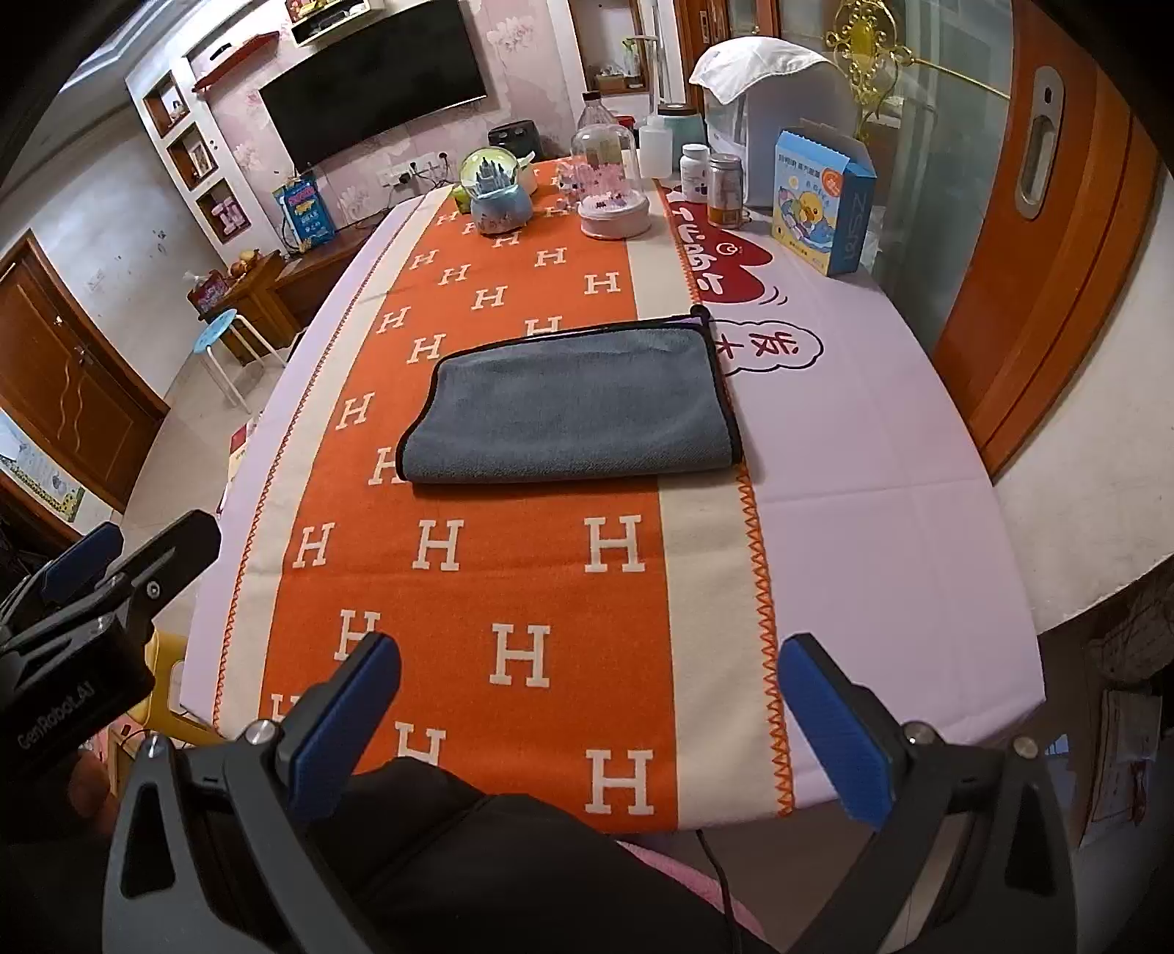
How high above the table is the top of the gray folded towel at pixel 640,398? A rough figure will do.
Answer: 3 cm
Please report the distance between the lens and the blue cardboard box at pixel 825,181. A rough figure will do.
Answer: 37 cm
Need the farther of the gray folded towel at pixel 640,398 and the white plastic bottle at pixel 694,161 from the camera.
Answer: The white plastic bottle
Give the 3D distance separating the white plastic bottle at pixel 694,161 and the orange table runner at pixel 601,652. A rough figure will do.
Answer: 71 cm
